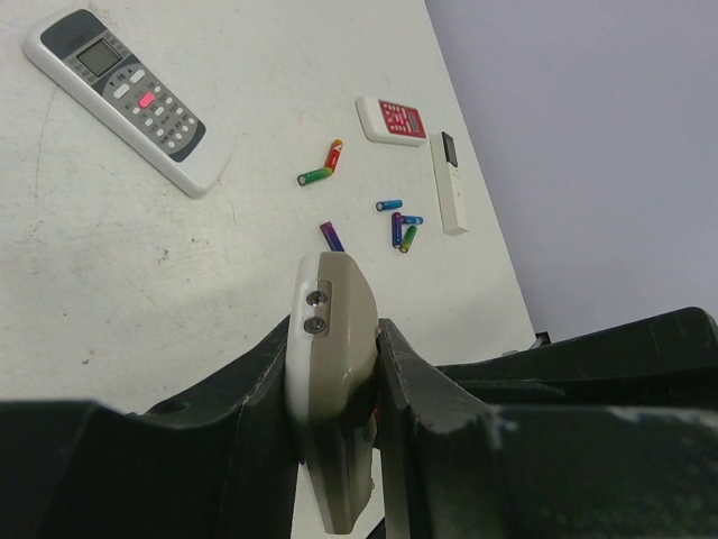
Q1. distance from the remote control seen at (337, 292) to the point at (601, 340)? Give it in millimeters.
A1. 107

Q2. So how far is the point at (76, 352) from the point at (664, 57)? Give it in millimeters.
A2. 795

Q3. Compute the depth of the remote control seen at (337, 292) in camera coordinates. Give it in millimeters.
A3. 110

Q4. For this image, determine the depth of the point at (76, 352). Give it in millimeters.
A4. 241

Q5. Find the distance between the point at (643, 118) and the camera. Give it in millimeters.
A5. 655

